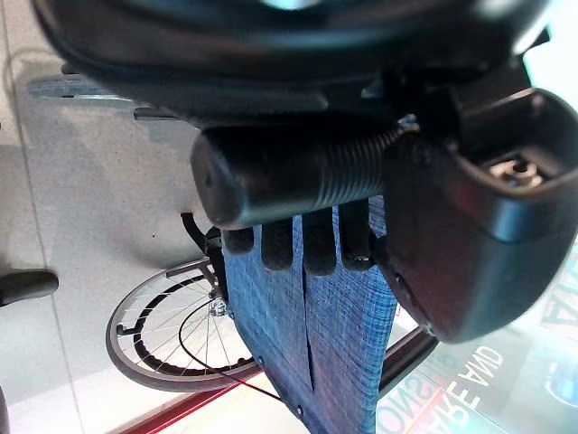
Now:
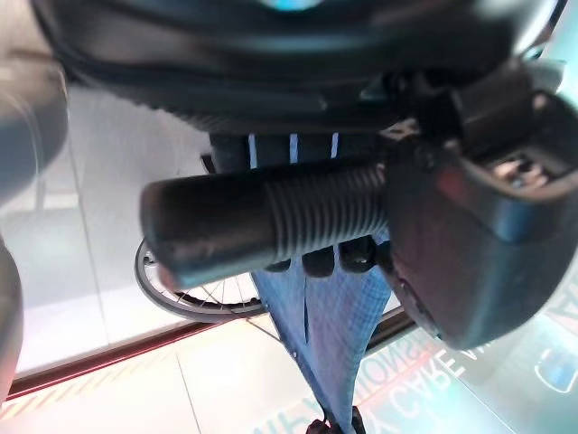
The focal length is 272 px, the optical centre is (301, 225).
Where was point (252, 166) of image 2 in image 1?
hidden
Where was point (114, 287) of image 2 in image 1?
[88, 373]
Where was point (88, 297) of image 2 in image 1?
[60, 387]
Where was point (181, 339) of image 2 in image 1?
[169, 423]
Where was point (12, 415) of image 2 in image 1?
out of view
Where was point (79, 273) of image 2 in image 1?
[49, 361]
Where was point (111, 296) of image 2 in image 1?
[85, 383]
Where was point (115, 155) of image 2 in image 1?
[86, 227]
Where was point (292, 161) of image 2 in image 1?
hidden
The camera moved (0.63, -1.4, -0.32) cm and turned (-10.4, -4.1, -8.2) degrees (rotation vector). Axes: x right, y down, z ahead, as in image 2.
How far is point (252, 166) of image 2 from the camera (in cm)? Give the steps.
In image 1: hidden, so can't triangulate
Depth ≈ 10.6 cm
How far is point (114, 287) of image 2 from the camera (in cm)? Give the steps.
In image 1: (88, 373)
Lens distortion: small
Corrected for the turn = (88, 373) rotated by (10.4, 4.1, 8.2) degrees = (117, 283)
Parallax in y = 283 − 287 = -4 px, too small to triangulate
Depth ≈ 85.8 cm
